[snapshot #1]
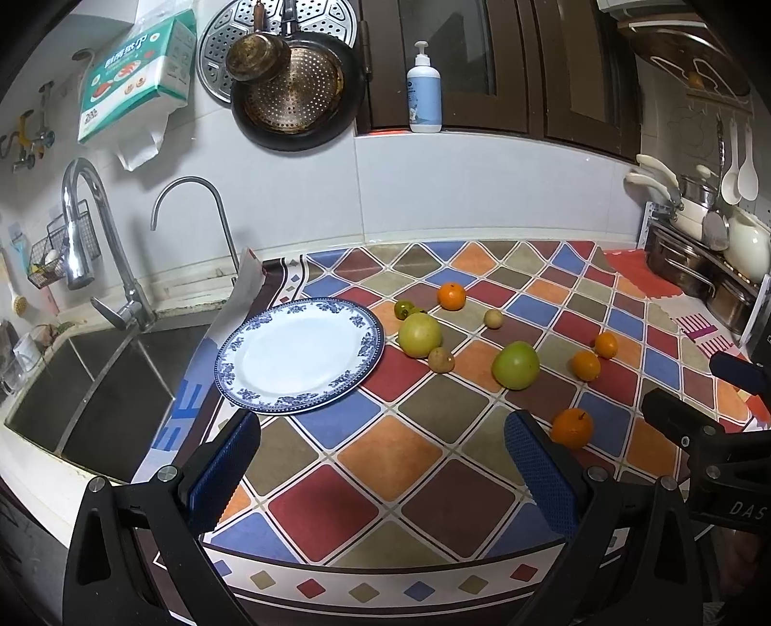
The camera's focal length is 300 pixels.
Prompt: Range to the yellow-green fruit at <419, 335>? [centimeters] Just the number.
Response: 32

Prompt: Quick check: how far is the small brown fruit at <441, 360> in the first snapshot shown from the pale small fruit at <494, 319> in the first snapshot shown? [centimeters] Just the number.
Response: 11

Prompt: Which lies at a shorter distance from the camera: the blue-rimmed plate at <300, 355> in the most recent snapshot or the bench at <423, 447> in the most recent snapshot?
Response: bench

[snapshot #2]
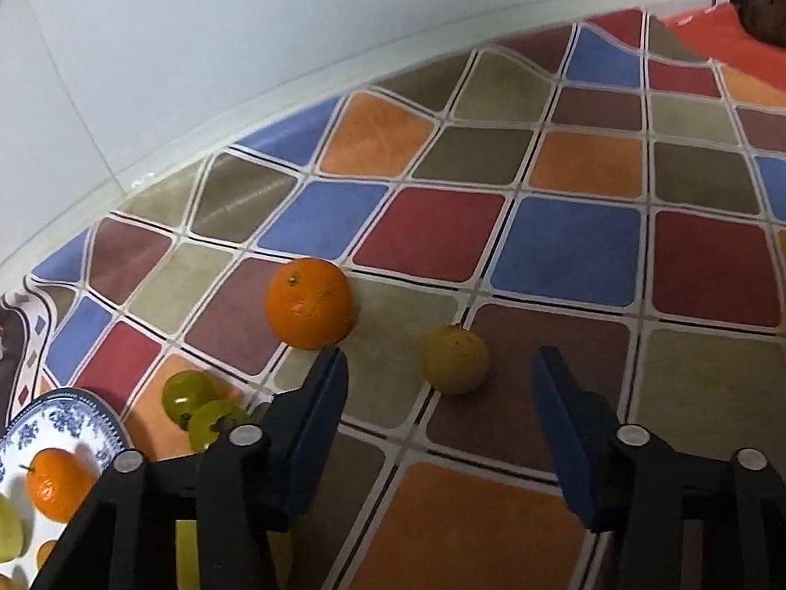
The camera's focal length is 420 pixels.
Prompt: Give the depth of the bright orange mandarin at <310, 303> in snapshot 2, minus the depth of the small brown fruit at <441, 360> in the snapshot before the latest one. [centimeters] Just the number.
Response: -14

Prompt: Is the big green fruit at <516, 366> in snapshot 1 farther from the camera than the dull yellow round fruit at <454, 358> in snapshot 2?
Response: yep

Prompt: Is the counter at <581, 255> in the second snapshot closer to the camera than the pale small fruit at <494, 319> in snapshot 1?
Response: yep

